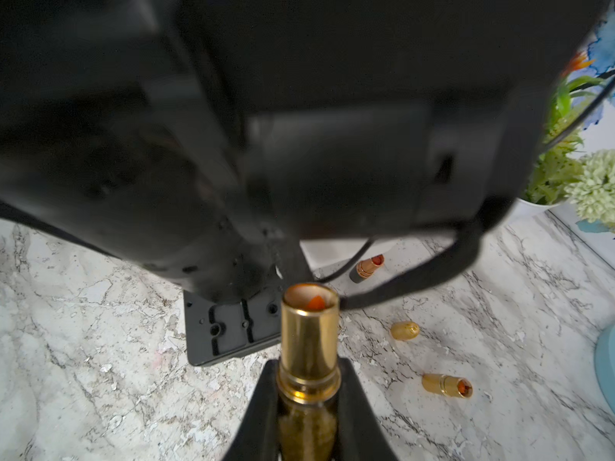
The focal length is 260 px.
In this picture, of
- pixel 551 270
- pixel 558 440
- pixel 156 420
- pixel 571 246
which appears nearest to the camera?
pixel 156 420

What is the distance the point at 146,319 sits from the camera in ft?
0.876

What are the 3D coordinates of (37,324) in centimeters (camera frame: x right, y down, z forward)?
(-26.7, 8.7, 24.8)

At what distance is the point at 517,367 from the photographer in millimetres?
323

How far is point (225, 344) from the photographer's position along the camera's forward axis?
0.131 meters

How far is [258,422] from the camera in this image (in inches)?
2.63

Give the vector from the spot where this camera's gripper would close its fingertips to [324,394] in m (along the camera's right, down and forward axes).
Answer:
(0.006, -0.008, -0.025)

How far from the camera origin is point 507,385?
0.312 m

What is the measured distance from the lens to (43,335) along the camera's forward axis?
0.806 feet

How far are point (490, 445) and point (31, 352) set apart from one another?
47.3 cm

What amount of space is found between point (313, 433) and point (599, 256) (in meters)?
0.577

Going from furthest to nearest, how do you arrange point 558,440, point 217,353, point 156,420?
point 558,440 → point 156,420 → point 217,353

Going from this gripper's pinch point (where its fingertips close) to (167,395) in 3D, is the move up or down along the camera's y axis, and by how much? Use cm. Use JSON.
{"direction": "down", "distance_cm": 9.8}

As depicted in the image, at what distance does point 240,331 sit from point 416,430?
0.838 ft

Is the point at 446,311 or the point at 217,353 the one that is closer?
the point at 217,353

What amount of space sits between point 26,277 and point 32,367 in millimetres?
87

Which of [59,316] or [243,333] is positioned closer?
[243,333]

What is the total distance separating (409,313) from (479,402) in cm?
11.3

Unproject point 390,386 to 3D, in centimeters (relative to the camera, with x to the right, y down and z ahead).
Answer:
(9.1, 16.0, 28.8)

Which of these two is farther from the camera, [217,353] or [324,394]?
[217,353]

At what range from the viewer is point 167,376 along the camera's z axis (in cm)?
25.2

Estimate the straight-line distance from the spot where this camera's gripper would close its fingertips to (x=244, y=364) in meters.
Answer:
0.201

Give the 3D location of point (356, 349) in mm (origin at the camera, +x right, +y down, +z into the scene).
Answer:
(56, 126, 297)

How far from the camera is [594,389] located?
330 mm

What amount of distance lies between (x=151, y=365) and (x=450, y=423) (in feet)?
1.046

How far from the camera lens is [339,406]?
7.4 cm

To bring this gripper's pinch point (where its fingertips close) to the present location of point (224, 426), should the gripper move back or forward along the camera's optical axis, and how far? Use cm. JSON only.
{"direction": "forward", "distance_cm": 15.0}
